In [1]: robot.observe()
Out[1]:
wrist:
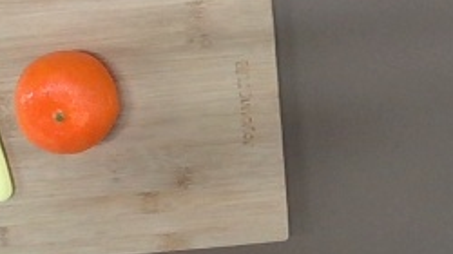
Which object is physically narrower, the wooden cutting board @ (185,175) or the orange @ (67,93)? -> the orange
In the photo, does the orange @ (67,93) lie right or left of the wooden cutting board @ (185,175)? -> left
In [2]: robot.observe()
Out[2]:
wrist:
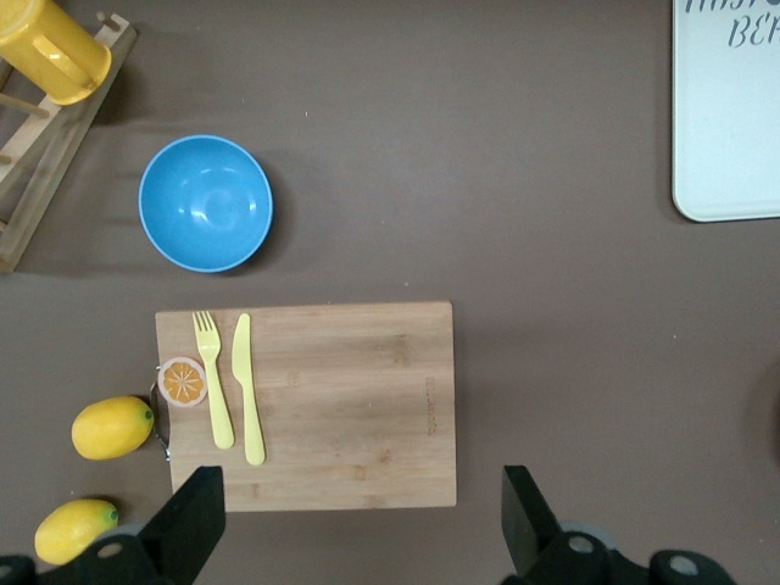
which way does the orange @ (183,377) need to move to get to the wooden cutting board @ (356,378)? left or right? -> right
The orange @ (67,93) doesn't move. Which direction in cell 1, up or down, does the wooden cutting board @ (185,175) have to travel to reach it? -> up
